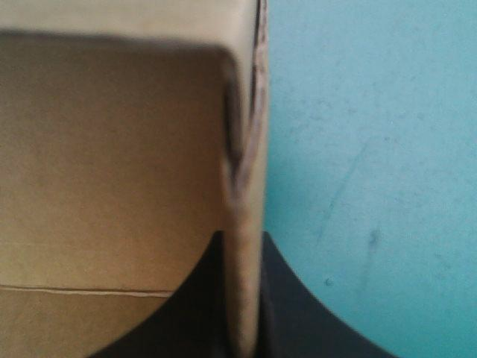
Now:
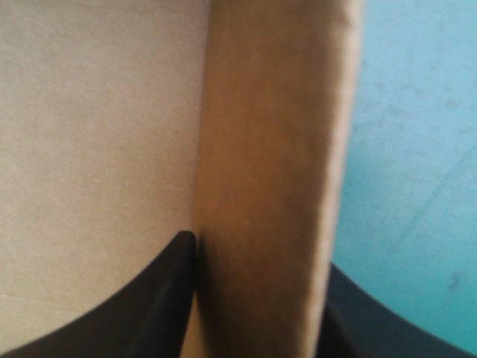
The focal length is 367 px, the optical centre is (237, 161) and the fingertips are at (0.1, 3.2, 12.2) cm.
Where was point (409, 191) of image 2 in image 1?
[332, 172]
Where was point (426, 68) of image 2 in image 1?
[332, 88]
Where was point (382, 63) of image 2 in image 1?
[304, 87]
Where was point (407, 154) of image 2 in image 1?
[327, 146]
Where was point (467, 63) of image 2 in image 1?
[357, 84]
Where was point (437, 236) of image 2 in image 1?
[356, 204]
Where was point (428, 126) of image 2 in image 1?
[338, 126]
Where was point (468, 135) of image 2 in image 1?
[365, 131]
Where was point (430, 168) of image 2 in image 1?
[343, 155]
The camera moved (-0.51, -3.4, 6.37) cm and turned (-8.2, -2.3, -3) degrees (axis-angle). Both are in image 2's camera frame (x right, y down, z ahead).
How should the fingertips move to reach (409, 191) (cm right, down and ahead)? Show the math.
Same point in image 1: (332, 172)
Lens distortion: small
With the camera's turn undone = (332, 172) rotated by (8.2, 2.3, 3) degrees = (349, 125)
Disparity in y = 125 - 191 = -66 px
Pixels from centre = 125 - 161 = -36 px
Depth = (focal length * move down - pixels from centre * move ahead) / disparity = (367 * (-3.4) - (-36) * 6.37) / (-66) = (-1247.8 - (-229.32)) / (-66) = -1018.48 / (-66) = 15.4 cm
Right of the camera = (x - centre x) * depth / focal length = (409 - 237) * 15.4 / 367 = 7.2 cm
Down from the camera = (y - centre y) * depth / focal length = (191 - 161) * 15.4 / 367 = 1.3 cm
Offset = (right, down, depth) - fingertips = (7.2, 1.3, 15.4) - (0.1, 3.2, 12.2) = (7.1, -1.9, 3.2) cm
Between the fingers? no
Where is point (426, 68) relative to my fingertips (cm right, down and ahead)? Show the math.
Same point in image 1: (332, 88)
Lens distortion: small
With the camera's turn undone = (332, 88) rotated by (8.2, 2.3, 3) degrees = (357, 36)
Disparity in x = 357 - 426 = -69 px
Pixels from centre = 357 - 237 = 120 px
Depth = (focal length * move right - pixels from centre * move ahead) / disparity = (367 * (-0.51) - 120 * 6.37) / (-69) = (-187.17 - 764.4) / (-69) = -951.57 / (-69) = 13.8 cm
Right of the camera = (x - centre x) * depth / focal length = (426 - 237) * 13.8 / 367 = 7.1 cm
Down from the camera = (y - centre y) * depth / focal length = (68 - 161) * 13.8 / 367 = -3.5 cm
Offset = (right, down, depth) - fingertips = (7.1, -3.5, 13.8) - (0.1, 3.2, 12.2) = (7.0, -6.7, 1.6) cm
Between the fingers? no
